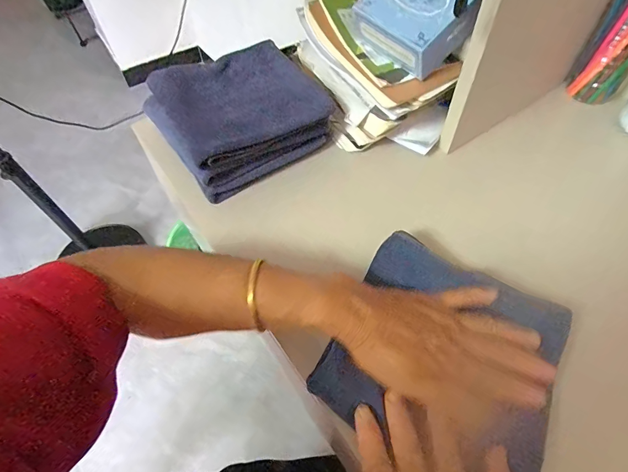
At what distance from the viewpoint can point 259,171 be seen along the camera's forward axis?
1.417ft

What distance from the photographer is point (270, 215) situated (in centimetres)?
48.7

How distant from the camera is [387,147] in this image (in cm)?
47.0

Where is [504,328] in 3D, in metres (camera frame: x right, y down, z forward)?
(0.154, 0.074, 0.297)

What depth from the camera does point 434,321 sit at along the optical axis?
0.288 metres

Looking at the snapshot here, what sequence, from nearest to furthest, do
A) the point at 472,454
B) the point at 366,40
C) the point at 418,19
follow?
1. the point at 472,454
2. the point at 418,19
3. the point at 366,40

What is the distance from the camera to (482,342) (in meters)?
0.288

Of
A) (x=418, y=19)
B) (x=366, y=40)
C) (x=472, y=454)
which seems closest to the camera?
(x=472, y=454)

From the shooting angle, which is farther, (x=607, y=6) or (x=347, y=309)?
(x=607, y=6)

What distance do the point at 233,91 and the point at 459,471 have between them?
42.8 centimetres

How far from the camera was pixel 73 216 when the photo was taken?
147.9cm

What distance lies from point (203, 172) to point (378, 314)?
23.8 centimetres

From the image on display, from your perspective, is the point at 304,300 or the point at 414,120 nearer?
the point at 304,300

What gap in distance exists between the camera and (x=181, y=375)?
99.3 cm

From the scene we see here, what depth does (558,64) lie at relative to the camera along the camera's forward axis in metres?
0.508

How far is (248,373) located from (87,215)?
3.390 ft

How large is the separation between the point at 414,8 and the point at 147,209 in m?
1.349

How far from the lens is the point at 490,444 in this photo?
0.849ft

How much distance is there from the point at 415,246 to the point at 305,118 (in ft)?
0.641

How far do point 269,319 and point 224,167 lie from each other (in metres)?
0.194

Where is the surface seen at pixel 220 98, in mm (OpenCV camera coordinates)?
(-110, -162, 433)

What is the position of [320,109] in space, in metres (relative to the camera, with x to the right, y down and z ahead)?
(0.008, -0.147, 0.427)

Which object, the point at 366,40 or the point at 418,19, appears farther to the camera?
the point at 366,40
